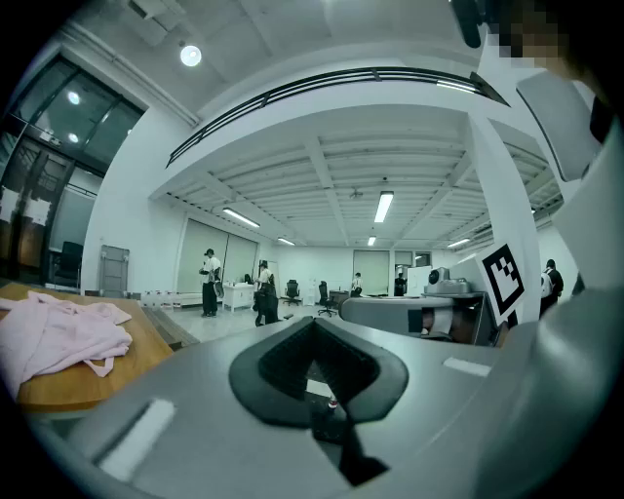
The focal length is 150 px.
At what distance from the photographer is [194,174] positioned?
70.74 inches

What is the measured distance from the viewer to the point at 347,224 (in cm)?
407.8

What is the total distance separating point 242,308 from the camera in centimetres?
433.2

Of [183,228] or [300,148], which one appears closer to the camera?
[300,148]

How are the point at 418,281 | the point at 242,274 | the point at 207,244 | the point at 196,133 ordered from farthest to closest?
the point at 242,274
the point at 207,244
the point at 418,281
the point at 196,133

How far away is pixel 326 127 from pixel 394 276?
4814mm

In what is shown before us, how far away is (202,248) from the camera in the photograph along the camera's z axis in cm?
400.5

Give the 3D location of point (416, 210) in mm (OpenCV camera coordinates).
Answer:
(2348, -809, 2789)

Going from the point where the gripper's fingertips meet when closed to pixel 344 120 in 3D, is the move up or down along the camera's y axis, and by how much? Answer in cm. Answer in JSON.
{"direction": "up", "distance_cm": 116.7}

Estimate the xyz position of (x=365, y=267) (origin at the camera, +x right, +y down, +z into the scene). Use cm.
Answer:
(184.4, 70.7, 476.0)

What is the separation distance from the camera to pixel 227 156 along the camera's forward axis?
1.494m

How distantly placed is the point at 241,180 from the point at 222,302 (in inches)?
143.45

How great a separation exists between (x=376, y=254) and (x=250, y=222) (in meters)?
4.047

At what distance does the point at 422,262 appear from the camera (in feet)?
14.101

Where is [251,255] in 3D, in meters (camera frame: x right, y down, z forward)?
(-2.315, 0.362, 5.513)

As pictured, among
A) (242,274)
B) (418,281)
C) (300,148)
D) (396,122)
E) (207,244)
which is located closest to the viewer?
(396,122)

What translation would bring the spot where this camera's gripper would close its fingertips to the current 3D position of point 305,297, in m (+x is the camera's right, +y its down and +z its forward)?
(-0.174, 1.751, 4.904)

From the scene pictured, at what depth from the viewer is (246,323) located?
3.224 meters

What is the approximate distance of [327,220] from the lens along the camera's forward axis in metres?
3.998

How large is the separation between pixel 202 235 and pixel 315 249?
12.338ft

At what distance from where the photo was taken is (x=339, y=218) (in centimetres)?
335.4

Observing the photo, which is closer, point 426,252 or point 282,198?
point 282,198

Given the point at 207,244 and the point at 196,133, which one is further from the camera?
the point at 207,244

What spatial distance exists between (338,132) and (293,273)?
457.2cm

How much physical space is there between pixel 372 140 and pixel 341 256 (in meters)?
3.835

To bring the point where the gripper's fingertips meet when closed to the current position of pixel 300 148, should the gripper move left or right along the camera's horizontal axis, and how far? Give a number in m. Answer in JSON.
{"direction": "left", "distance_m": 0.131}

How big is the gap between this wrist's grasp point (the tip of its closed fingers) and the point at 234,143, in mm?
1870
